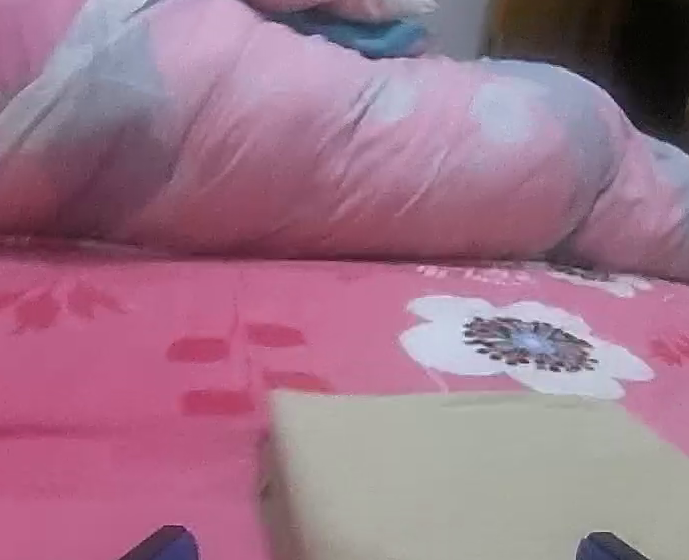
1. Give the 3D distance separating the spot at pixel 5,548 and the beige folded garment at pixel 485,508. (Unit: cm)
17.7 cm.
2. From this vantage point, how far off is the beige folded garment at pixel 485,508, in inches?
10.3 in.
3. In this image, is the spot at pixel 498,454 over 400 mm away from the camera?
No.
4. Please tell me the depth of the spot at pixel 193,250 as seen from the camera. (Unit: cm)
71.1 cm.
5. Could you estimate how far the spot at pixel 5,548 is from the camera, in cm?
24.4 cm.
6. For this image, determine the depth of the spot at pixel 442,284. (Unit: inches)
30.0 in.
